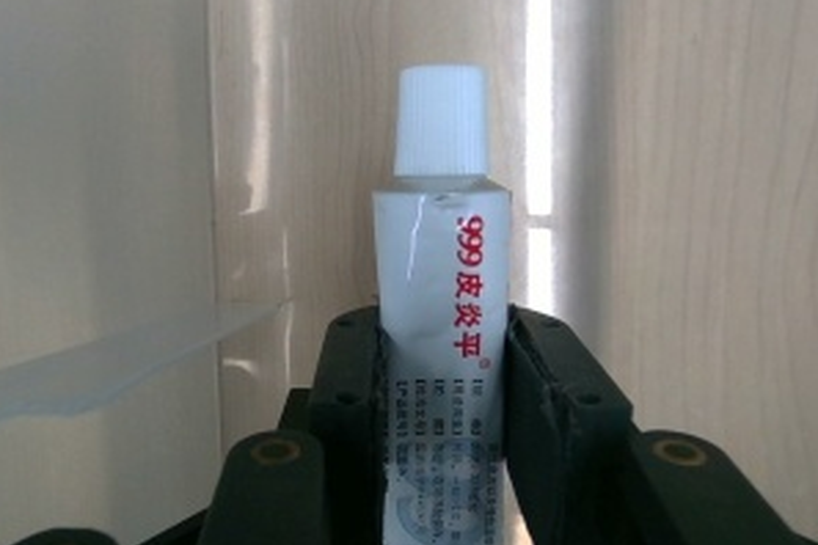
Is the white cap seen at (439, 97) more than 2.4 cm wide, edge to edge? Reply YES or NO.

NO.

